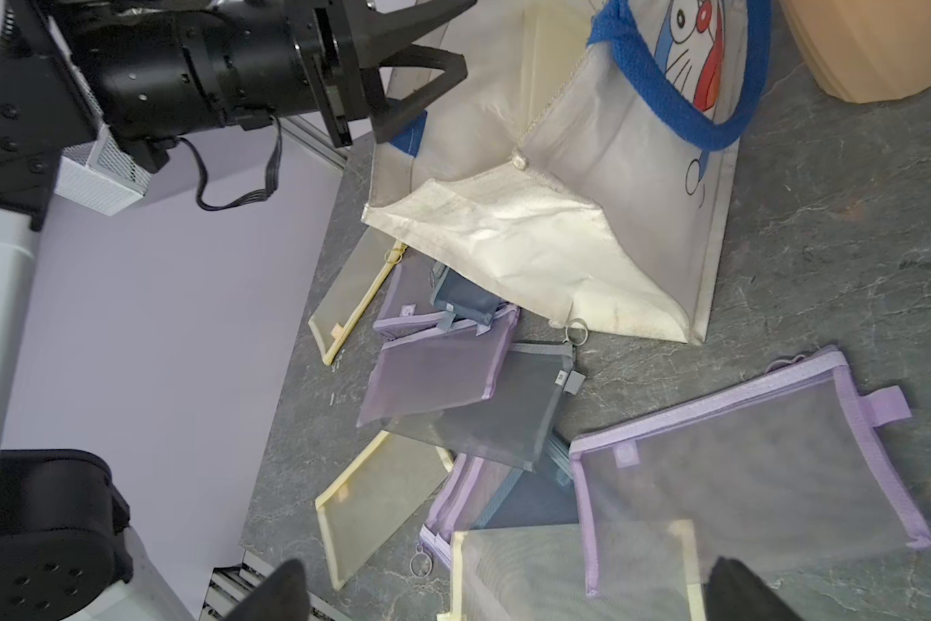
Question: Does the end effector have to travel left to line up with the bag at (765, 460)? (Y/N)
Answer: N

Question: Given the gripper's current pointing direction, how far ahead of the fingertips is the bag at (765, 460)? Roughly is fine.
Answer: 189 mm

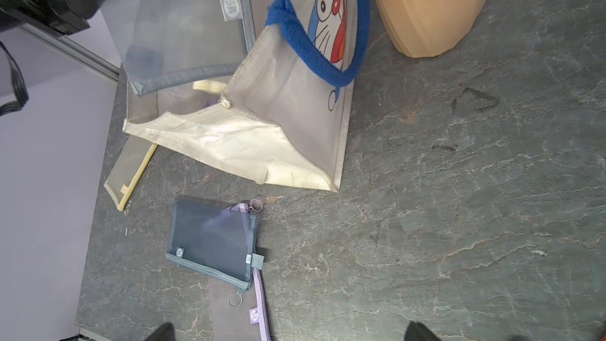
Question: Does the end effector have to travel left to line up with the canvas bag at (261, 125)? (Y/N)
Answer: Y

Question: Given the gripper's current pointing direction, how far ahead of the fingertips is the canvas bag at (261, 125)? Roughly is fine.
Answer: 171 mm

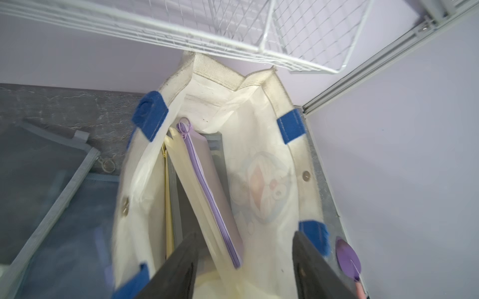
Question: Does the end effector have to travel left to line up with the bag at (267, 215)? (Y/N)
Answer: N

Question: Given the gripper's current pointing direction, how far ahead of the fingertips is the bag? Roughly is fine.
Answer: 133 mm

